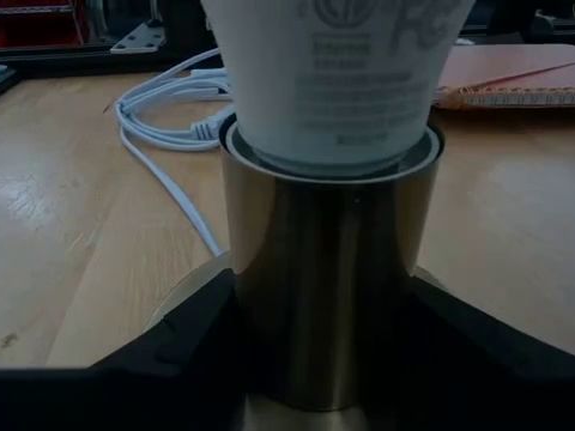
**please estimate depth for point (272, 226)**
65mm

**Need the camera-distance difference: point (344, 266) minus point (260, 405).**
-24mm

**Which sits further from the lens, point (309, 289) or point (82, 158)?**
point (82, 158)

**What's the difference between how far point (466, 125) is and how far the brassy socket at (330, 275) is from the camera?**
222mm

